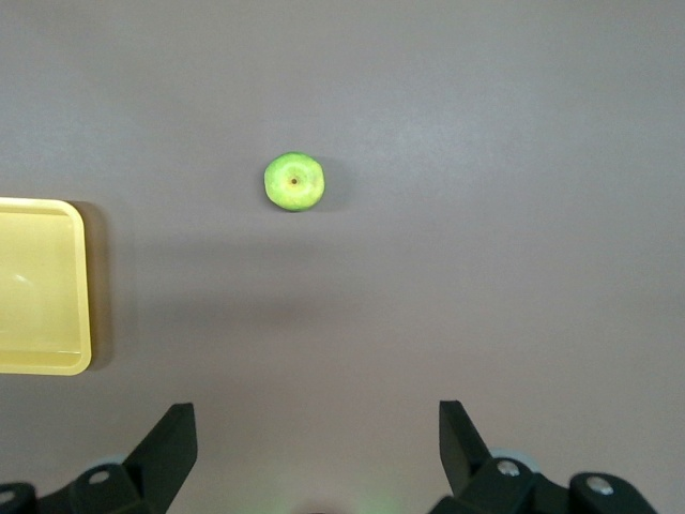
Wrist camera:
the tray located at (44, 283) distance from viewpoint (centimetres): 62.0
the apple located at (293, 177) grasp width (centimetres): 7.8
